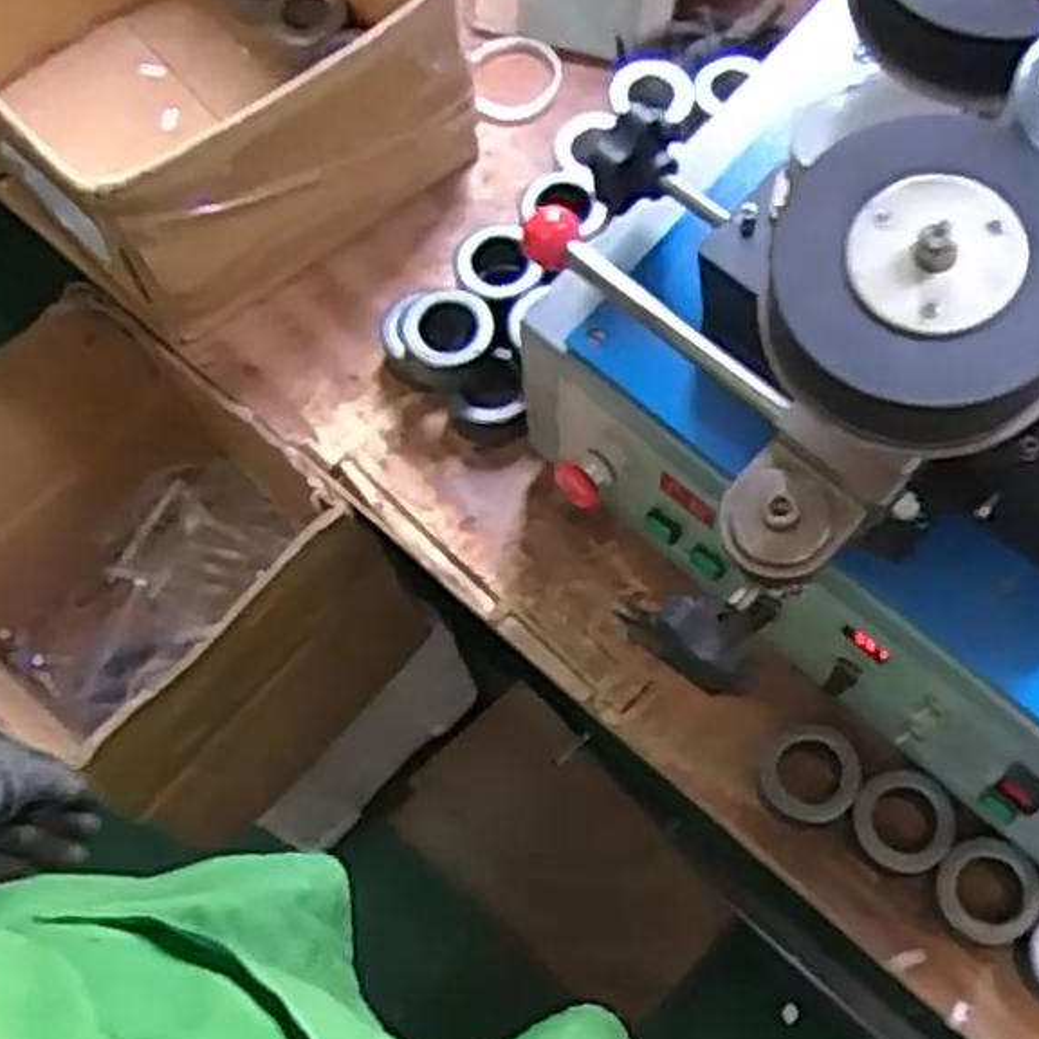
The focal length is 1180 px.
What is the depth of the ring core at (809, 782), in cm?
81.8
